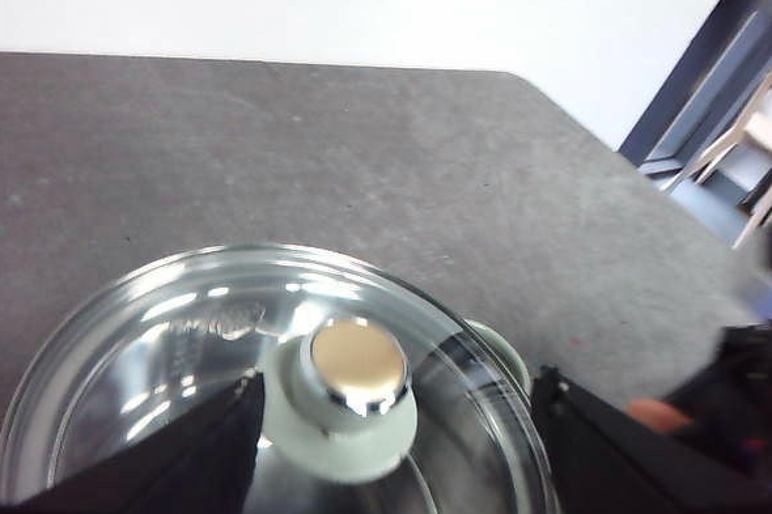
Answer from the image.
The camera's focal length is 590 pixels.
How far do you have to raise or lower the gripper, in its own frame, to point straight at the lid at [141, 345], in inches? down: 2.7 inches
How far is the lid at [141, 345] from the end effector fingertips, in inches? 8.2 inches
